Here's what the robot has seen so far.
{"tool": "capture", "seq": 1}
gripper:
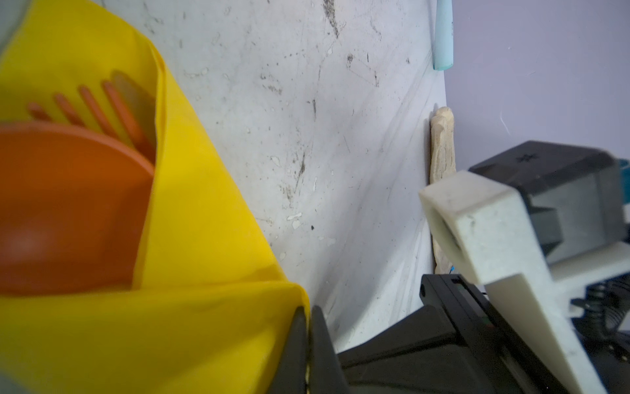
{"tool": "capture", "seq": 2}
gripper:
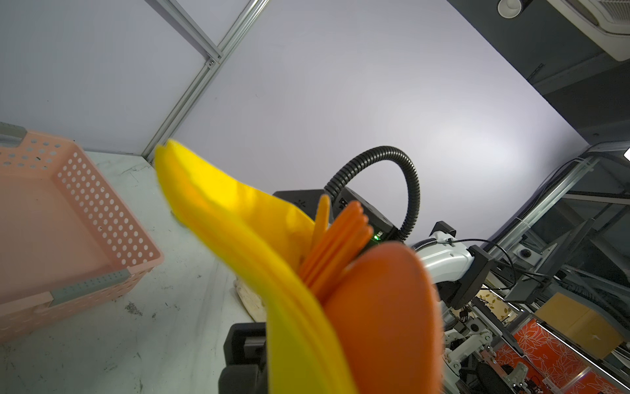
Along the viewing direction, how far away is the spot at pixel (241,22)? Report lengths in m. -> 0.691 m
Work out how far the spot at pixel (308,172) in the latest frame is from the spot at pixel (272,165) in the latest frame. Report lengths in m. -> 0.123 m
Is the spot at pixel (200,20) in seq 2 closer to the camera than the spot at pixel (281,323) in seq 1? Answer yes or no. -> no
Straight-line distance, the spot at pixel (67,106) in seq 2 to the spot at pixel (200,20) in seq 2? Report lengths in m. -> 0.364 m
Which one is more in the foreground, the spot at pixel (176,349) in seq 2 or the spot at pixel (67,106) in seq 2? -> the spot at pixel (176,349) in seq 2
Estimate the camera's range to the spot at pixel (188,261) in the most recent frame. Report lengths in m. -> 0.516 m
